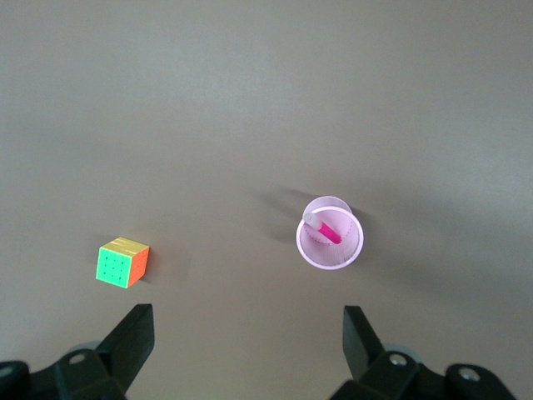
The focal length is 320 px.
Follow the gripper's pointing line: does it get within 4.2 cm of the pink cup located at (330, 234)? Return a boolean.
false

how much further forward from the fingertips to the pink cup located at (330, 234)
about 31.7 cm

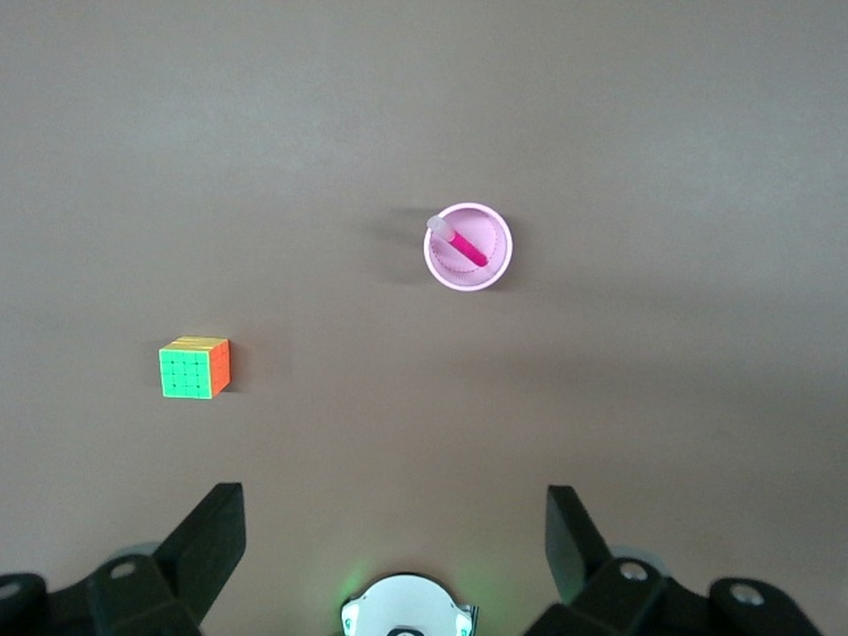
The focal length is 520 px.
how much further forward from the fingertips to the pink cup located at (468, 247)
about 41.3 cm

